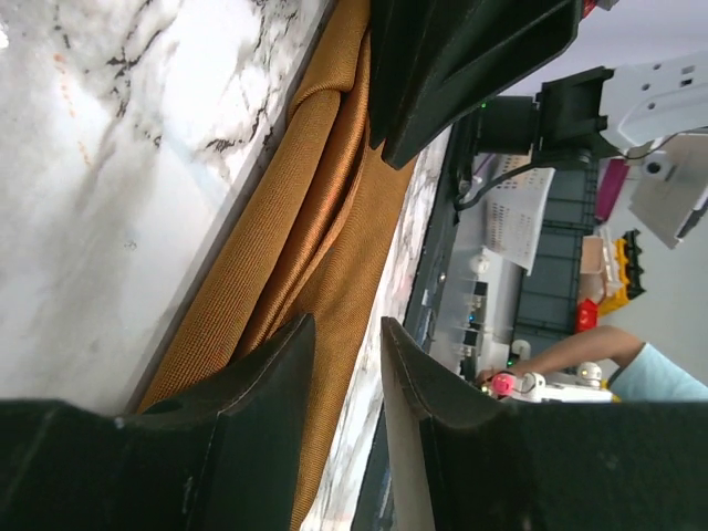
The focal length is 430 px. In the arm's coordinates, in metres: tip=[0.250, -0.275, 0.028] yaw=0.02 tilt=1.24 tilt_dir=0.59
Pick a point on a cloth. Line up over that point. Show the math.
Cloth: at (305, 249)
Where the gripper would land: (323, 322)
Gap right in the picture ≈ -0.011 m
Gap up in the picture ≈ 0.030 m
Picture right, in the arm's axes = (cos(yaw), sin(yaw)) = (cos(0.02), sin(0.02)) = (1.000, 0.020)
Picture up, in the arm's axes = (-sin(yaw), cos(yaw)) = (-0.020, 1.000)
Move = gap right · picture right + gap up · picture up = -0.011 · (1.000, 0.020) + 0.030 · (-0.020, 1.000) = (-0.012, 0.030) m
New position = tip + move = (0.250, -0.275) + (-0.012, 0.030) = (0.238, -0.245) m
Length of the move = √((-0.012)² + 0.030²) = 0.032 m
Lined up to begin with (within 0.02 m)? 0.032 ≥ 0.02, so no
